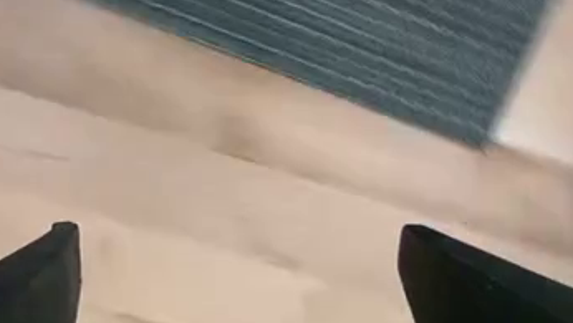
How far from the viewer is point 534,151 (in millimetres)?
284

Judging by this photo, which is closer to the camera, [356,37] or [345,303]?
[356,37]

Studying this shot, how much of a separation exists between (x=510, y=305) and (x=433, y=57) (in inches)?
7.68

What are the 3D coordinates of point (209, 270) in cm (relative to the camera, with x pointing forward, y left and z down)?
(26.3, 3.8, 5.4)

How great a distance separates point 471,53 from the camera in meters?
0.265

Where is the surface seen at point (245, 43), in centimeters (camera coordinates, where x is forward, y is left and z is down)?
(24.2, 1.9, -5.3)

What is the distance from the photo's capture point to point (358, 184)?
269 millimetres

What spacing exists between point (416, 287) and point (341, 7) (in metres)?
0.168

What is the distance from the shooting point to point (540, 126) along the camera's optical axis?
28.1cm

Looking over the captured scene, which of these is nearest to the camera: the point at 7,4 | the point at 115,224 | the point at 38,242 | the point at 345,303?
the point at 38,242

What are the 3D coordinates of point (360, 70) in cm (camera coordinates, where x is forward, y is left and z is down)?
(25.6, -3.3, -4.2)

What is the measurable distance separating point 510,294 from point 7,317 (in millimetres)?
70

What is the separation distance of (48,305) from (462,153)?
231 mm

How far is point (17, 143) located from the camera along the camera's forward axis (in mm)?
230

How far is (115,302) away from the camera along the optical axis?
0.256 meters

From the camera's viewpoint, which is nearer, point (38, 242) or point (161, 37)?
point (38, 242)

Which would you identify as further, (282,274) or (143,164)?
(282,274)

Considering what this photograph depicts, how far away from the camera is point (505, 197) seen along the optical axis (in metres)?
0.286

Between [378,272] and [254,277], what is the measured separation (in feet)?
0.206

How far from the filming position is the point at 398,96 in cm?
26.3

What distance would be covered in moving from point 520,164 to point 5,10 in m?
0.252

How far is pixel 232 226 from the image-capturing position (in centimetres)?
26.0

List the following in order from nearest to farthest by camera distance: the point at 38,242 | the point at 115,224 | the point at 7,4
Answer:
1. the point at 38,242
2. the point at 7,4
3. the point at 115,224
